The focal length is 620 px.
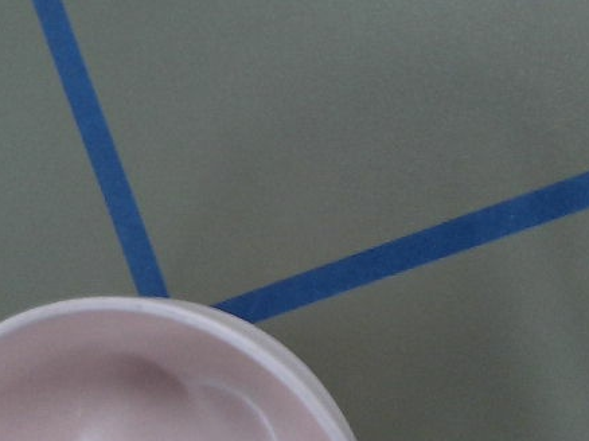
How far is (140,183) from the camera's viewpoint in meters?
0.208

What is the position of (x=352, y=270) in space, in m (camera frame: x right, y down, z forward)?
(0.019, 0.016, 0.198)

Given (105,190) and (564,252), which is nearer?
(564,252)

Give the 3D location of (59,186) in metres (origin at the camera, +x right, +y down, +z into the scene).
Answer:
(-0.080, -0.012, 0.215)

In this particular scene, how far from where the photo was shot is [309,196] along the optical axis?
0.196 meters

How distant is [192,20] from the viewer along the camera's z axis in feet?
0.658

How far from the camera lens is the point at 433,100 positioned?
186 mm

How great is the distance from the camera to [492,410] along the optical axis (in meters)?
0.192

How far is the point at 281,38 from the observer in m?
0.195

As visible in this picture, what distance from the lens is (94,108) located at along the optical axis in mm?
212

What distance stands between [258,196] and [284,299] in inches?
1.35

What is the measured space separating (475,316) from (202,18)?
0.128m

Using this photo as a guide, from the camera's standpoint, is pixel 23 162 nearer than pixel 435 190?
No

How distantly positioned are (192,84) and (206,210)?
41 millimetres

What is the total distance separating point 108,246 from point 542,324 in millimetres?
142

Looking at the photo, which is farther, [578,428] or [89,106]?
[89,106]

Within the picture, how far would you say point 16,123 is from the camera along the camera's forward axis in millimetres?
216

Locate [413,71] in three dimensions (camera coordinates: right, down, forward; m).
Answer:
(0.036, -0.046, 0.187)

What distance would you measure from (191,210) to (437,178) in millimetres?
80

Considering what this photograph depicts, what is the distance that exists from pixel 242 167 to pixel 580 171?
10.4cm

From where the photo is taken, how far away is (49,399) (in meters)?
0.188
